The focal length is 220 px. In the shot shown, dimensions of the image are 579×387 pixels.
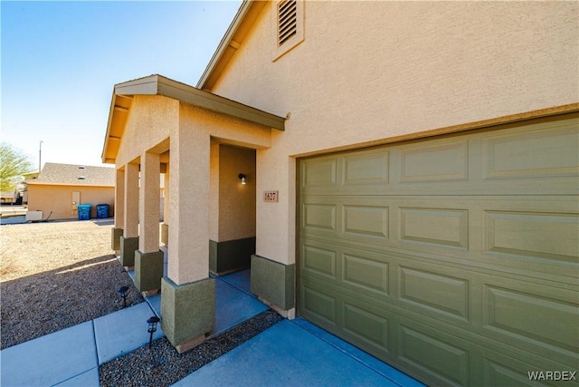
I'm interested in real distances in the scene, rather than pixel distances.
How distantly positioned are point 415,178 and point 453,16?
1882 mm

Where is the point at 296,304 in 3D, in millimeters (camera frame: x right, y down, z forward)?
(134, 2186, 4402)

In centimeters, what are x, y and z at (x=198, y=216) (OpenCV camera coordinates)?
(-144, 36, 351)

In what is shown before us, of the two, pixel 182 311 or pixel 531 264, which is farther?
pixel 182 311

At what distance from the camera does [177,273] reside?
3.37 m

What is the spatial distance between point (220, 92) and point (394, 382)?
310 inches

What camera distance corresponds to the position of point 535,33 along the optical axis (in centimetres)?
209

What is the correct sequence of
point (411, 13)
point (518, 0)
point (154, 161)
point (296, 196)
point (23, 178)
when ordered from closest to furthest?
1. point (518, 0)
2. point (411, 13)
3. point (296, 196)
4. point (154, 161)
5. point (23, 178)

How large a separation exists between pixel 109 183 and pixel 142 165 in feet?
70.4

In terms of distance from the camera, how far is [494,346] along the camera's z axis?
2.38 metres

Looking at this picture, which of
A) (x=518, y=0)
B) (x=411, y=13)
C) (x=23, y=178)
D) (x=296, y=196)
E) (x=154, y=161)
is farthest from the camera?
(x=23, y=178)

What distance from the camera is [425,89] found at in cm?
271

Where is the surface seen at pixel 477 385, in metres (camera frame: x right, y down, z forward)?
(2.11, 2.15, 2.49)

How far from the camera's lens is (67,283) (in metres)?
5.80

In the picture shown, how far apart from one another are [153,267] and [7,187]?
30311mm

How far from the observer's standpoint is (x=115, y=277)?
20.3 feet

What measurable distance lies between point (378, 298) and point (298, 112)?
344 cm

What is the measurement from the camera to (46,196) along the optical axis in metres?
19.2

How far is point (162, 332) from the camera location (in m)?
3.77

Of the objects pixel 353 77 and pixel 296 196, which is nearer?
pixel 353 77

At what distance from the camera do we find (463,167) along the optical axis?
2590 millimetres

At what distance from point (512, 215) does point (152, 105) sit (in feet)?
19.1
